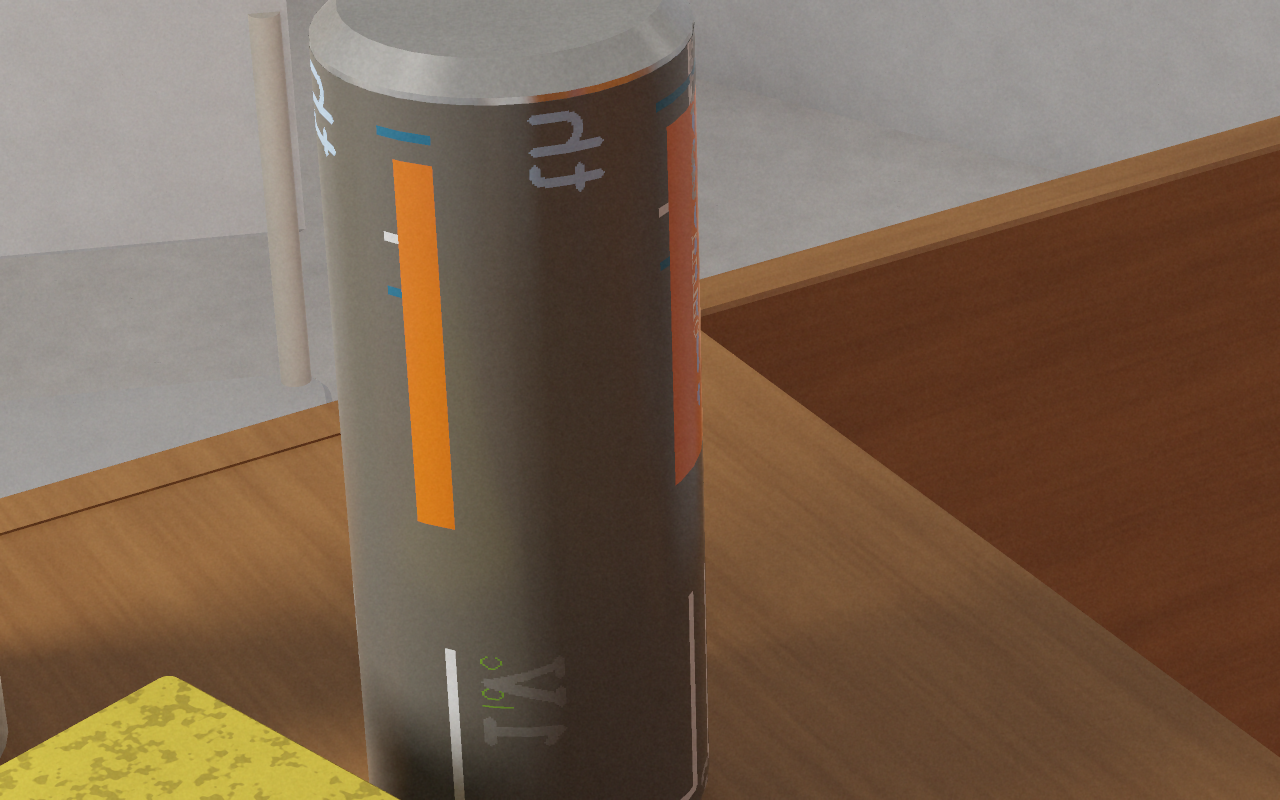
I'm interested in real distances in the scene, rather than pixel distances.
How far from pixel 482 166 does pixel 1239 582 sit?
0.39 meters

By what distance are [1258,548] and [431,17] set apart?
38.5 cm

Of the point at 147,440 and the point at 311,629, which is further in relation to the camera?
the point at 147,440

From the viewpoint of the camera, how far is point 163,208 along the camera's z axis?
2844mm

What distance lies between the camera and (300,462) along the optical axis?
60.0cm

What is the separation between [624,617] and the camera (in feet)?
1.52

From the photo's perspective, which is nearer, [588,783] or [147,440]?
[588,783]

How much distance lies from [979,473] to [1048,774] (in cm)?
20.7

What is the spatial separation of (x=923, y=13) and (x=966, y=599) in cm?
392.7

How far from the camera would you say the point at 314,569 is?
0.57 metres

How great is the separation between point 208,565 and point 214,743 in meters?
0.12

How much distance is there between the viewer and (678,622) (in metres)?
0.47

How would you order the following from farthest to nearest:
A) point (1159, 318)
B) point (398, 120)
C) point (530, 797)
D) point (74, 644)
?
1. point (1159, 318)
2. point (74, 644)
3. point (530, 797)
4. point (398, 120)

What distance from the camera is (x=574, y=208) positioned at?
429 mm

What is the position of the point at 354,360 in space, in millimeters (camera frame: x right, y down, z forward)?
(-40, -6, 451)

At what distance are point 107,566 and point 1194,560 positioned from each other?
0.29 m

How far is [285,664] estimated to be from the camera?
540mm

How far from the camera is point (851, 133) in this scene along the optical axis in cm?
452.8

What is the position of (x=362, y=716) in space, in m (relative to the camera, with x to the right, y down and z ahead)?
(-0.045, 0.052, 0.526)

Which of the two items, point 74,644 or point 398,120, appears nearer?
point 398,120

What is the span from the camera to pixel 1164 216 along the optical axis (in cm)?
70.4

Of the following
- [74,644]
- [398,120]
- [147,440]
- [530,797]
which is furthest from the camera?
[147,440]

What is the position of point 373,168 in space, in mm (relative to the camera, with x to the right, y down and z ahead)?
(-36, -31, 431)
